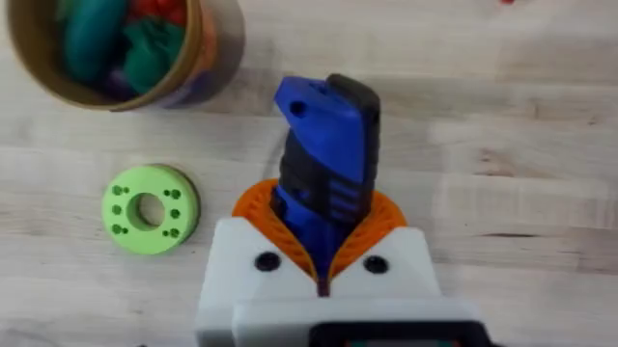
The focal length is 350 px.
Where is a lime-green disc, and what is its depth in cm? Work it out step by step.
Location: (155, 179)
Edges: (102, 209), (198, 209)
Apparent size = 198 - 102 = 96 px
Real size ≈ 9.1 cm
Depth = focal length * real size / apparent size = 350 * 9.1 / 96 = 33.2 cm
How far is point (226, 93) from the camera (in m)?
0.350
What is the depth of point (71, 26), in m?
0.265
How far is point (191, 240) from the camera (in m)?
0.362
